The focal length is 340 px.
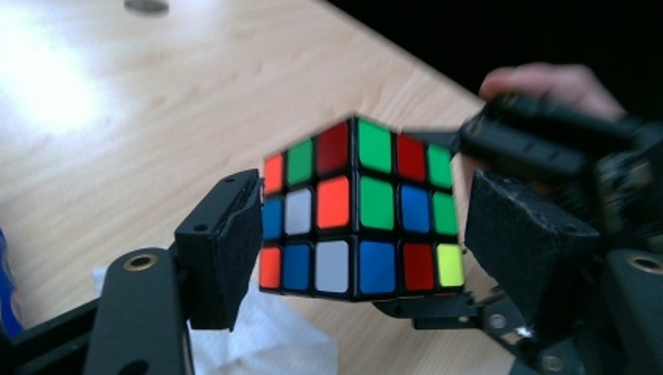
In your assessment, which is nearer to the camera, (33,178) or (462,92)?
(33,178)

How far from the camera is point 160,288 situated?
6.2cm

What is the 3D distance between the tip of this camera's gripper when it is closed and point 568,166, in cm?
8.8

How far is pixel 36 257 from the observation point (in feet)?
0.653

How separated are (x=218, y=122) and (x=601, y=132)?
0.276 metres

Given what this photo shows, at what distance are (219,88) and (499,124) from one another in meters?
0.278

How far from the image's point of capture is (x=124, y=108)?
0.954ft

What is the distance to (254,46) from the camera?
405 millimetres

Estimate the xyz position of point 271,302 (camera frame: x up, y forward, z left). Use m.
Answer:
(-0.073, 0.217, 0.038)

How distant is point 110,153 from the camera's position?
0.257 m

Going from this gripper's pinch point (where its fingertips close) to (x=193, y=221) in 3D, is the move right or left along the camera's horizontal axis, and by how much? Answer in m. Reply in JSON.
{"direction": "left", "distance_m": 0.040}

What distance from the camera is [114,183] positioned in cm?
24.3

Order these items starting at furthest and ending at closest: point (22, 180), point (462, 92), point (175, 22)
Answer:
1. point (462, 92)
2. point (175, 22)
3. point (22, 180)

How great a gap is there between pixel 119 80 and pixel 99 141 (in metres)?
0.081

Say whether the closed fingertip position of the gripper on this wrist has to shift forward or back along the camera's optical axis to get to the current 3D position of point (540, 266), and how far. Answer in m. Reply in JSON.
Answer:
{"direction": "back", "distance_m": 0.039}

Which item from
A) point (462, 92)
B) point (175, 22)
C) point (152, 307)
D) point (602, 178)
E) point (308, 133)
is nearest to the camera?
point (152, 307)

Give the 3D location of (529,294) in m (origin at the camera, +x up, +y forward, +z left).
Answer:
(-0.024, 0.077, -0.045)

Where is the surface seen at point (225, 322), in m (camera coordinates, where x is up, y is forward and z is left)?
(-0.031, 0.078, 0.024)

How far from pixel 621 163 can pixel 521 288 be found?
3.40 inches

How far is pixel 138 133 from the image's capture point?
0.277m

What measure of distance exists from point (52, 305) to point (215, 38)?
1.048 ft

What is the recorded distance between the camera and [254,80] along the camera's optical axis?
363 mm

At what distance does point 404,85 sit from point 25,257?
40.3 centimetres

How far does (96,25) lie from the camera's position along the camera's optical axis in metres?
0.354

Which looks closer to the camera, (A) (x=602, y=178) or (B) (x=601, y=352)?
(B) (x=601, y=352)

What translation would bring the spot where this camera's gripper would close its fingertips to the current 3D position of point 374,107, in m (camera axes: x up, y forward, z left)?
(0.094, 0.276, -0.040)

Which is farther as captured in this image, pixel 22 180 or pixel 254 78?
pixel 254 78
